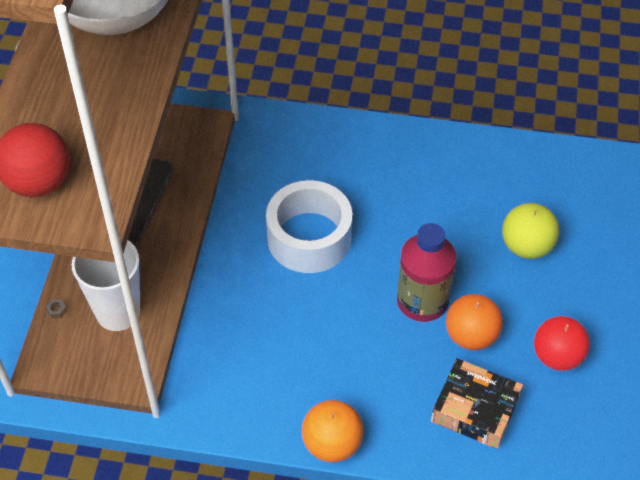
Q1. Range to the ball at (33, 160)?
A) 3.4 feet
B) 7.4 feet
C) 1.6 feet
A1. A

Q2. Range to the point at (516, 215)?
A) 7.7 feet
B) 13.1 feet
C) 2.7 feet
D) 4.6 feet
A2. D

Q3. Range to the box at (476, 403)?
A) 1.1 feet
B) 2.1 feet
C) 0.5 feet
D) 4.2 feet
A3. D

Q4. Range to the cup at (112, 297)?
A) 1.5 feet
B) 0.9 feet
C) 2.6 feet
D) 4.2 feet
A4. D

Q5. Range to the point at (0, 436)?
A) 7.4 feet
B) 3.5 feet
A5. A

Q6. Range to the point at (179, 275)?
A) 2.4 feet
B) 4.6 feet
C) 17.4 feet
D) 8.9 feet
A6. B

